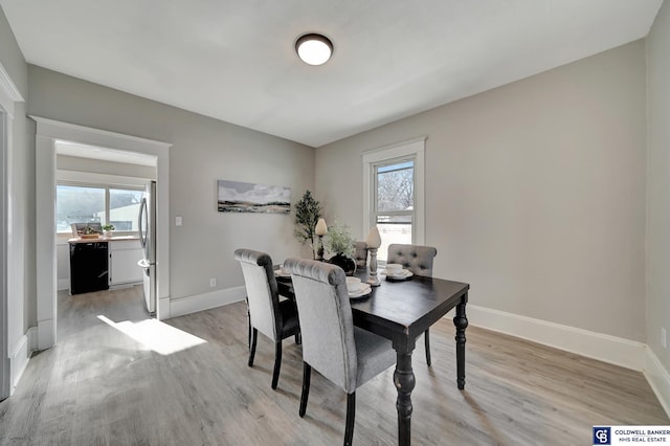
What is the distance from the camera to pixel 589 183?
2.22 metres

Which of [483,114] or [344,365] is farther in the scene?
[483,114]

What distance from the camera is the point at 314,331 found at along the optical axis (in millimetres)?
1468

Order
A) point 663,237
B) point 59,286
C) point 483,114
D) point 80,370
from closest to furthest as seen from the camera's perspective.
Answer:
point 663,237 → point 80,370 → point 483,114 → point 59,286

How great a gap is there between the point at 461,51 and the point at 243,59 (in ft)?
6.11

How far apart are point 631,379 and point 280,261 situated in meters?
4.00

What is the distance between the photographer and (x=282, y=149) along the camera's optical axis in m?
4.33

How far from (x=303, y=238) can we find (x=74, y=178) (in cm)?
428

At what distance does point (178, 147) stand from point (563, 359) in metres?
4.61

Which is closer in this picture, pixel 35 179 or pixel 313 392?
pixel 313 392

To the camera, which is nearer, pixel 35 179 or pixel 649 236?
pixel 649 236

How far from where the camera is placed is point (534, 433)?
143 centimetres

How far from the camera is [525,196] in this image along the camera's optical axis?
2545mm

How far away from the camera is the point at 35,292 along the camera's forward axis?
2.37 meters

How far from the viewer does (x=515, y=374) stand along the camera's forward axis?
197 centimetres

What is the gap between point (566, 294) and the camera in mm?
2326

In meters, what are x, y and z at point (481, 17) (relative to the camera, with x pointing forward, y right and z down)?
(1.76, 1.01, -1.42)

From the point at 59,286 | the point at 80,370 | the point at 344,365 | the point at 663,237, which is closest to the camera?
the point at 344,365

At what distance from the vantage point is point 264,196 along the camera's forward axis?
4.11 m

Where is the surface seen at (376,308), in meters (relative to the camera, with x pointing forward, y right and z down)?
(1.42, 0.23, 0.47)

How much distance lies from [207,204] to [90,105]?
1.52 meters

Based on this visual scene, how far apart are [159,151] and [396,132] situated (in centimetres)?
305

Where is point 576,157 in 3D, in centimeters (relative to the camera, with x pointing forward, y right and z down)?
(228, 215, -58)
